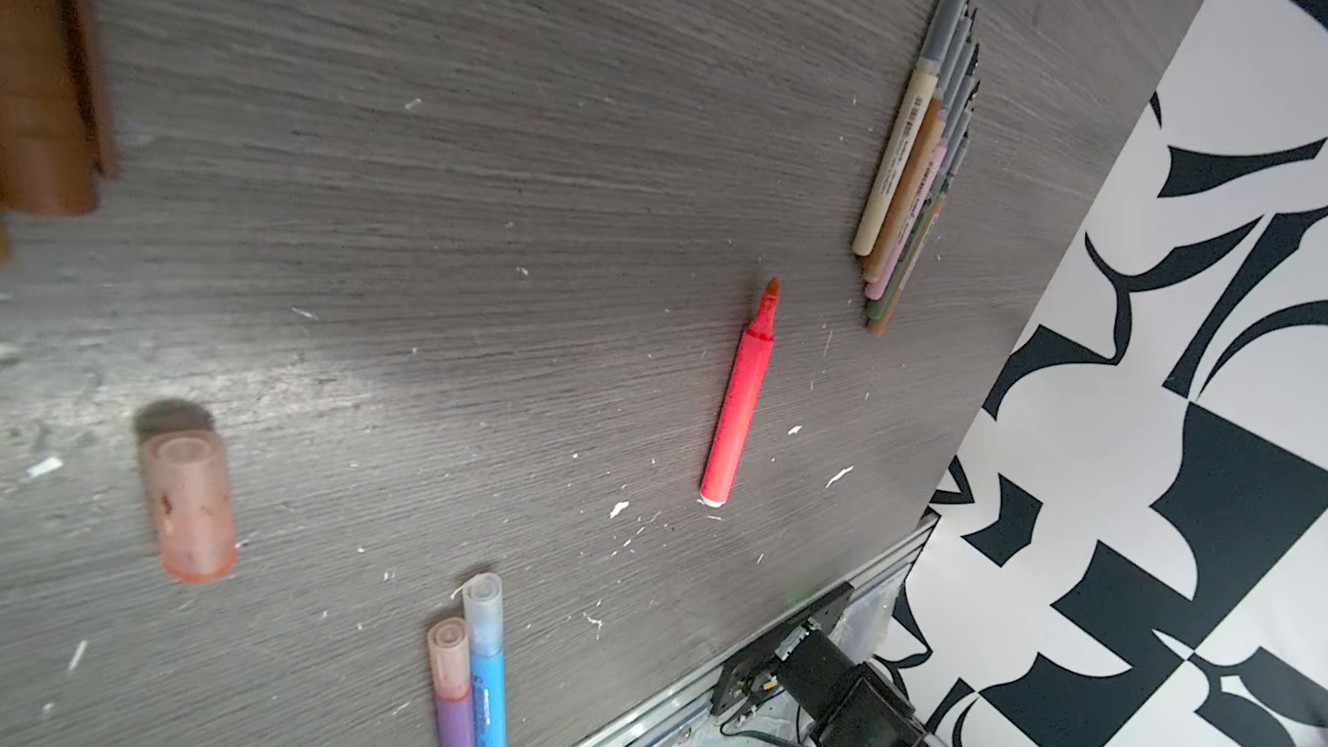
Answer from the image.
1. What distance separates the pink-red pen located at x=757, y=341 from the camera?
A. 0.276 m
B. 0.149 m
A. 0.276 m
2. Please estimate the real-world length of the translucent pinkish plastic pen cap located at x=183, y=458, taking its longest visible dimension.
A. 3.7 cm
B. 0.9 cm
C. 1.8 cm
A. 3.7 cm
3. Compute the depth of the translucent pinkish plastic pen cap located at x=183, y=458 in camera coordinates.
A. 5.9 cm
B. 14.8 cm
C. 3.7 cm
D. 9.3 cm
B. 14.8 cm
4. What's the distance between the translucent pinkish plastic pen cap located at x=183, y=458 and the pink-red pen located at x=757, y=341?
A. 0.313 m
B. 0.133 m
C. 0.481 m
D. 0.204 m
D. 0.204 m
